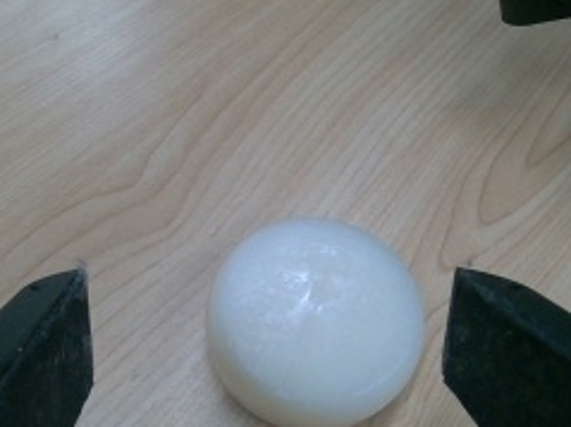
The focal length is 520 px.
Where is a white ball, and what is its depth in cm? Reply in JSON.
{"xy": [316, 320], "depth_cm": 14.7}
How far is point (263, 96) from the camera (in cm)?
23.8
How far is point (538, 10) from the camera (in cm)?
20.2
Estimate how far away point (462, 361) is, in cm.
9.5
